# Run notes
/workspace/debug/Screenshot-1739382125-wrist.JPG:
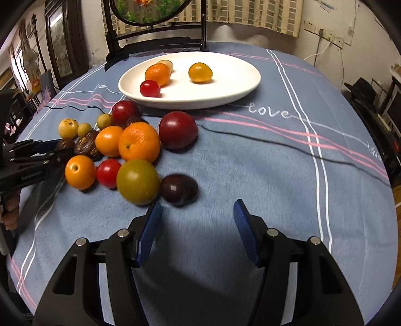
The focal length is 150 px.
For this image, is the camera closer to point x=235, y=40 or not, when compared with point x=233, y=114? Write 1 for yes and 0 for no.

0

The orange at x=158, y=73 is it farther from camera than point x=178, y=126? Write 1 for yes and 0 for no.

1

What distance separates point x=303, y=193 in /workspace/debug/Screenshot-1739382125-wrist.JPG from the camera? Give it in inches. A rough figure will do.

Around 5 inches.

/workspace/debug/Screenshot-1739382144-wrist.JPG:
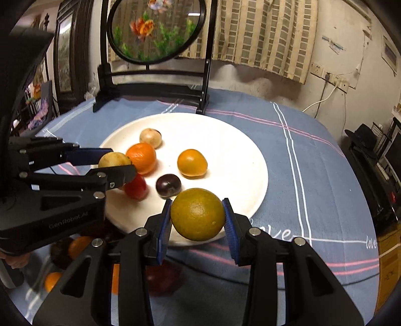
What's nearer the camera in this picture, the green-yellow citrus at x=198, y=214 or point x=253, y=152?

The green-yellow citrus at x=198, y=214.

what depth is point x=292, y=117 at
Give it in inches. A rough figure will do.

Around 16 inches.

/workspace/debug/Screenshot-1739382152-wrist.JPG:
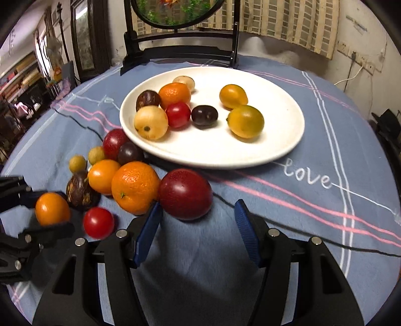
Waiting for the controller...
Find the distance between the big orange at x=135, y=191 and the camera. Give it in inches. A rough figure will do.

Around 4 inches.

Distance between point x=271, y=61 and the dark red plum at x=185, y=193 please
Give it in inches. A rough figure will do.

Around 21 inches.

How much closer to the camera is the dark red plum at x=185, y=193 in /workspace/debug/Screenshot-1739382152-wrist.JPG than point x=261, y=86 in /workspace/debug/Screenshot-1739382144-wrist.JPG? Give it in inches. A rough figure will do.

30 inches.

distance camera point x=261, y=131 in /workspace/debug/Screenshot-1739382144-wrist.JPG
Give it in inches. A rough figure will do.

Around 13 inches.

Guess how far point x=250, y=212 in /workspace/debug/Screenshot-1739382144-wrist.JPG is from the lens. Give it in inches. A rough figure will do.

Around 6 inches.

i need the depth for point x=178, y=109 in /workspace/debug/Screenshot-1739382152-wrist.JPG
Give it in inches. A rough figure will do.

Around 7 inches.

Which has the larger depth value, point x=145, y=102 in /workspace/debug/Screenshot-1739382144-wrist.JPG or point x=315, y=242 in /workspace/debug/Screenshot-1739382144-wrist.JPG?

Point x=145, y=102 in /workspace/debug/Screenshot-1739382144-wrist.JPG.

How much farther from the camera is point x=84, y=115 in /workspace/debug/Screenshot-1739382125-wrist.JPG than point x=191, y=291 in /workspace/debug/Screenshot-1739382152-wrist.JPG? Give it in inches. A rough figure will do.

5 inches.

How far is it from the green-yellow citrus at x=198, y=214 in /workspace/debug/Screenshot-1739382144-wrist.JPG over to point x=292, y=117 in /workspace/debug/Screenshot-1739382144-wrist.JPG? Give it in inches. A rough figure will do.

Around 18 inches.

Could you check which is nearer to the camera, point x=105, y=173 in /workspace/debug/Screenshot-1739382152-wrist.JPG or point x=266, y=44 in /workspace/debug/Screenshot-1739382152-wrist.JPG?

Point x=105, y=173 in /workspace/debug/Screenshot-1739382152-wrist.JPG.

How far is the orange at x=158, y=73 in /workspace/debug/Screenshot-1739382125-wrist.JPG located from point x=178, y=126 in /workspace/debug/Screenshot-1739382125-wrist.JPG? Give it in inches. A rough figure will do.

Around 6 inches.

